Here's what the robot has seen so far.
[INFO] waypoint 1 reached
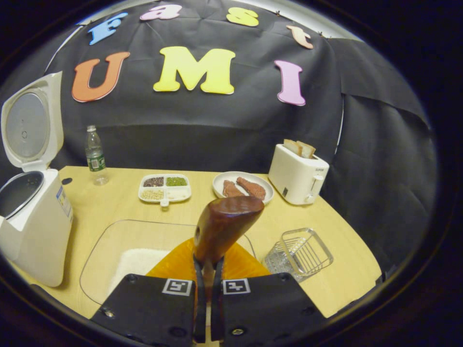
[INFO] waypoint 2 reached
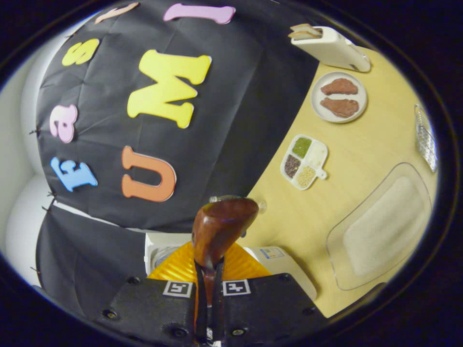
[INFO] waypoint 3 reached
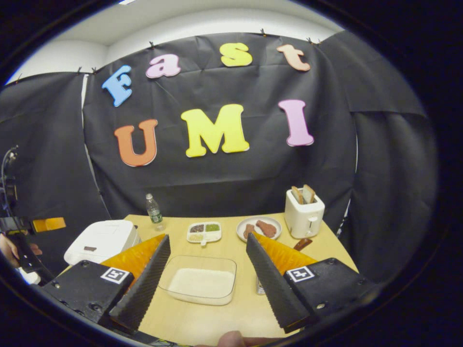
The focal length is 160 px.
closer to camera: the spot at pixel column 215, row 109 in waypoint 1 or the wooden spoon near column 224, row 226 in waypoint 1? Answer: The wooden spoon near column 224, row 226 in waypoint 1.
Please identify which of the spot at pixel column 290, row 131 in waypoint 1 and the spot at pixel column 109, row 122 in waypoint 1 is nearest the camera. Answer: The spot at pixel column 109, row 122 in waypoint 1.
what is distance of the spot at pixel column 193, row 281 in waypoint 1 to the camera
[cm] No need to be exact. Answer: ~6 cm.
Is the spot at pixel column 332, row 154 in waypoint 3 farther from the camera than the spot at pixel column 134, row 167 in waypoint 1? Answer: Yes.
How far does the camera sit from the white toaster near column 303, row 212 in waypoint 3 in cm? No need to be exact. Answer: ~52 cm.
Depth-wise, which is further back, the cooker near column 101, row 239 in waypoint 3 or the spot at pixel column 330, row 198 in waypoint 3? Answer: The spot at pixel column 330, row 198 in waypoint 3.
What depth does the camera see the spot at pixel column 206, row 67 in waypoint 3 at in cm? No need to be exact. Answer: ~73 cm.
